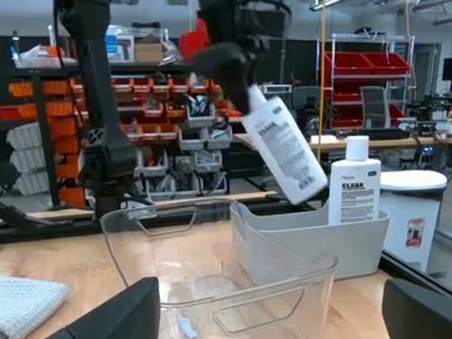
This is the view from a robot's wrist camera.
Prompt: Measured only along the gripper's pointing direction, how far away from the fingertips is the white bottle at pixel <355, 186>? In inches, please. Reply in plain English.
Response: 16.1 inches along the approach axis.

Prompt: what's the side-to-side gap from the fingers to the white bottle at pixel <355, 186>
In inches, please. Reply in plain English.
Response: It's 5.4 inches right.

Prompt: Is the grey bin at pixel <300, 231> less than 40 inches from the gripper's fingertips?
Response: yep

